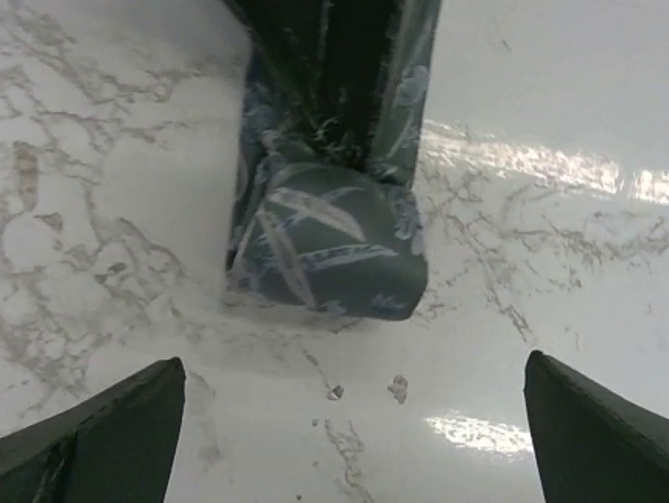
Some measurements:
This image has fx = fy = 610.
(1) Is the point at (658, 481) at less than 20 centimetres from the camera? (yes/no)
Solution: yes
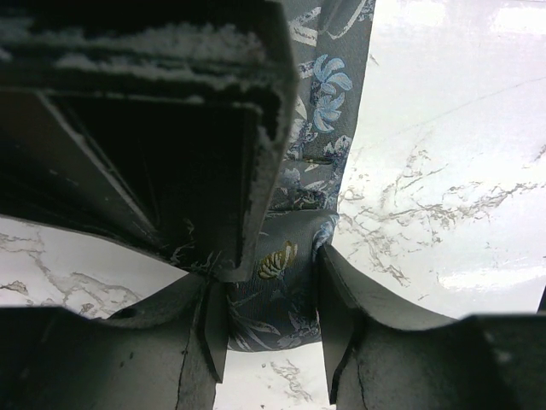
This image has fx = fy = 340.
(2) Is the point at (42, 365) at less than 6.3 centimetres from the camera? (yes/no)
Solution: yes
